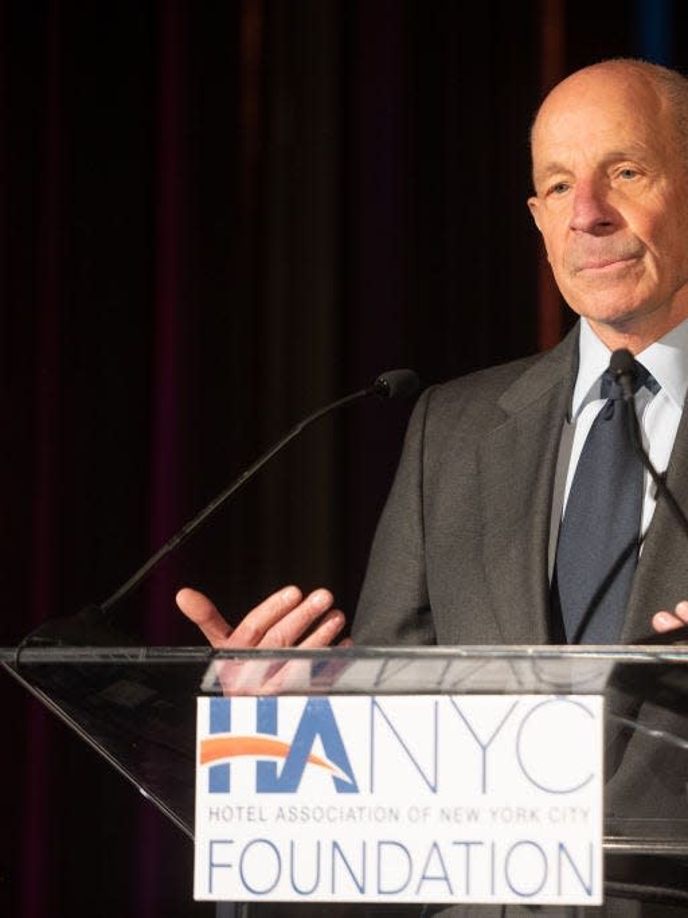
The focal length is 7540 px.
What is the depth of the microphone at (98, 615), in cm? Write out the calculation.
Edge pixels: (62, 643), (412, 369)
Real size across the view ~ 29.7 cm
Apparent size = sqrt((412 - 62)**2 + (643 - 369)**2) = 444 px
Depth = focal length * real size / apparent size = 7540 * 29.7 / 444 = 504.4 cm
